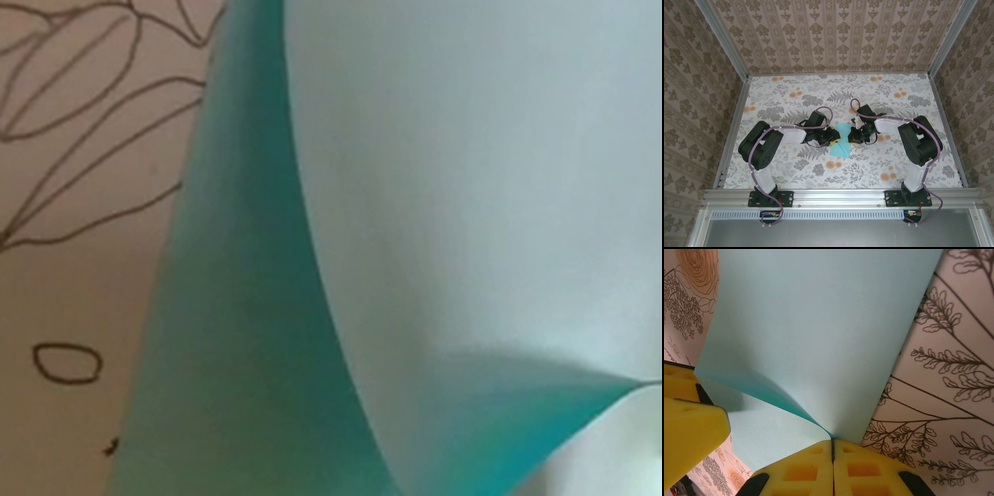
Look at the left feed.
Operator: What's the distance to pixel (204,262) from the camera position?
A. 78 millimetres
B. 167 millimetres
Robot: A
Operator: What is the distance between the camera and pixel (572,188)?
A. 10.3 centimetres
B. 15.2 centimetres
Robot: A
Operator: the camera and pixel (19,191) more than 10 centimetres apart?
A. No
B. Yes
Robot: A
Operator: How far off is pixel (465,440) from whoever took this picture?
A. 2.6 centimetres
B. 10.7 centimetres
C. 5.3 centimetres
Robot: B
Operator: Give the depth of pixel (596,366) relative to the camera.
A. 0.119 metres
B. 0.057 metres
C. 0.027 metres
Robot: A
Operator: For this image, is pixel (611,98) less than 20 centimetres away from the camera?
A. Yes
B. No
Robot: A
